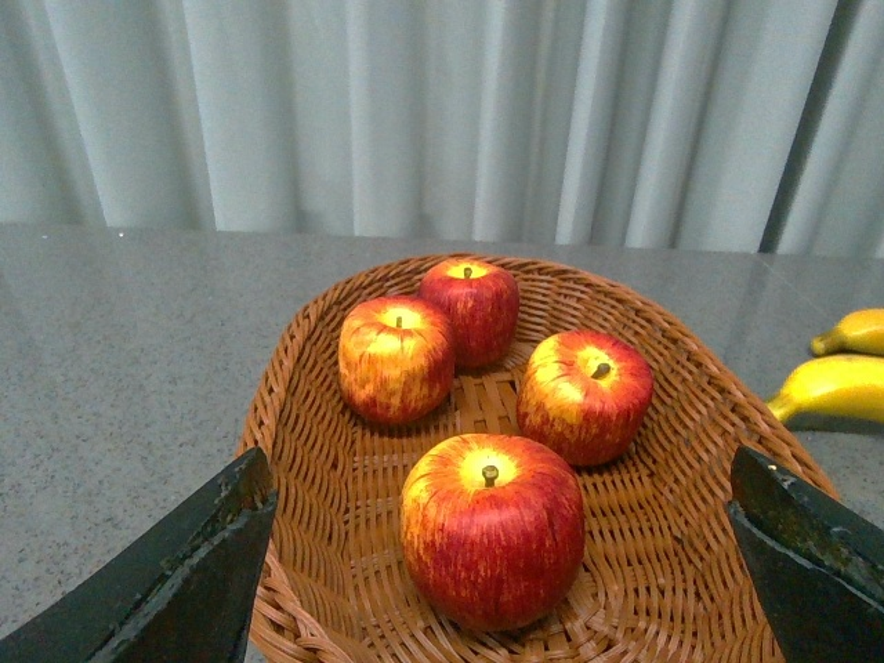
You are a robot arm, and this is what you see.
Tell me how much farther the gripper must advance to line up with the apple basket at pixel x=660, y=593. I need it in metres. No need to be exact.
about 0.07m

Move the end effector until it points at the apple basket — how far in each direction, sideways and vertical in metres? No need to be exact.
0.08m to the right and 0.14m down

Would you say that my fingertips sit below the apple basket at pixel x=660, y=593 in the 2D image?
no

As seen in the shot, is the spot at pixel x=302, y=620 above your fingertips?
no

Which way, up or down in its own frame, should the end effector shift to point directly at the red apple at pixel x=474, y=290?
down

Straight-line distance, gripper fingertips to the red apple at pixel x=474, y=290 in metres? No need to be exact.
about 0.25m

